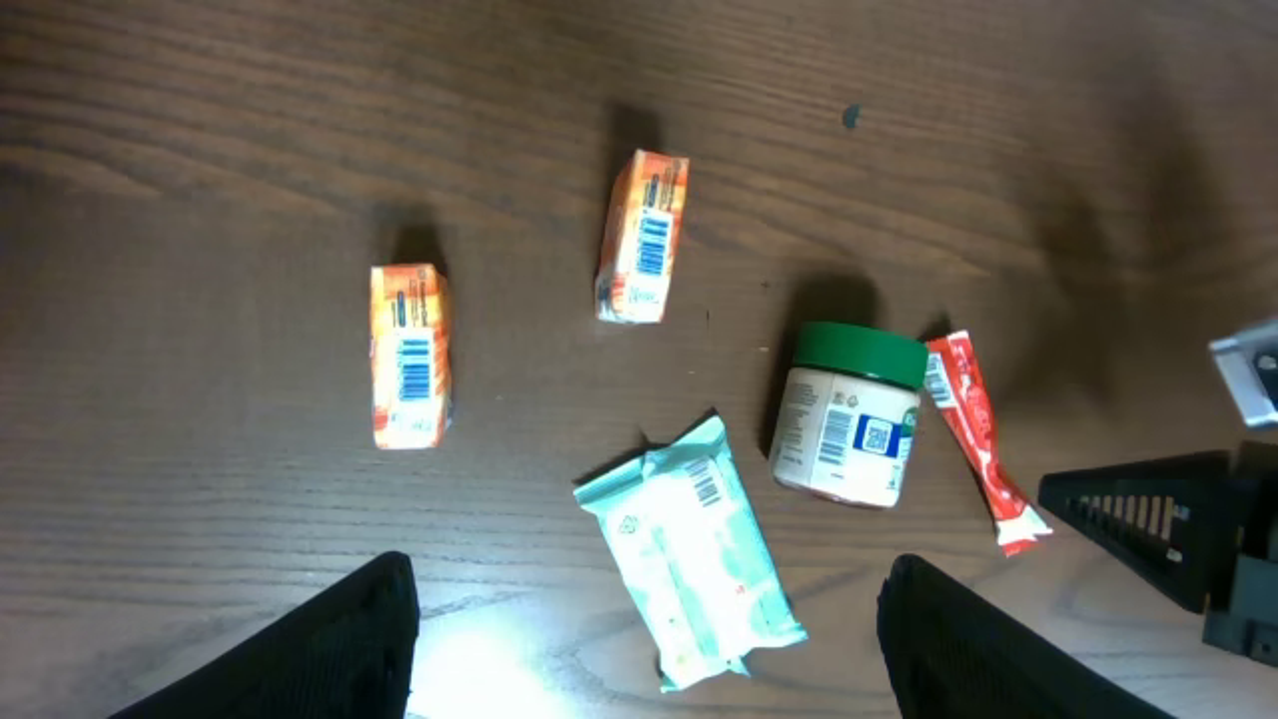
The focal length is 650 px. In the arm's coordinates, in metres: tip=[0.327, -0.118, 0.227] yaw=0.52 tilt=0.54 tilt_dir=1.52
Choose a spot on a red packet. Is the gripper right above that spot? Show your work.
Red packet: at (955, 386)
Going straight down, the gripper lands at: (495, 423)
Error right in the image ≈ 0.267 m
Error up in the image ≈ 0.017 m
Image right, in the arm's axes = (cos(yaw), sin(yaw)) = (cos(0.52), sin(0.52)) = (0.868, 0.497)
Image up, in the arm's axes = (-sin(yaw), cos(yaw)) = (-0.497, 0.868)
Move = error right × image right + error up × image up = 0.267 × (0.868, 0.497) + 0.017 × (-0.497, 0.868) = (0.223, 0.147) m
New position = tip + move = (0.327, -0.118) + (0.223, 0.147) = (0.550, 0.029) m
Distance to move = √(0.223² + 0.147²) = 0.267 m
Lined up (within 0.02 m)? 0.267 ≥ 0.02, so no
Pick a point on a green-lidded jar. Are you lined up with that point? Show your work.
Green-lidded jar: at (859, 366)
Going straight down, the gripper lands at: (495, 423)
Error right in the image ≈ 0.163 m
Error up in the image ≈ 0.030 m
Image right, in the arm's axes = (cos(yaw), sin(yaw)) = (cos(0.52), sin(0.52)) = (0.868, 0.497)
Image up, in the arm's axes = (-sin(yaw), cos(yaw)) = (-0.497, 0.868)
Move = error right × image right + error up × image up = 0.163 × (0.868, 0.497) + 0.030 × (-0.497, 0.868) = (0.127, 0.107) m
New position = tip + move = (0.327, -0.118) + (0.127, 0.107) = (0.454, -0.011) m
Distance to move = √(0.127² + 0.107²) = 0.166 m
Lined up (within 0.02 m)? 0.166 ≥ 0.02, so no
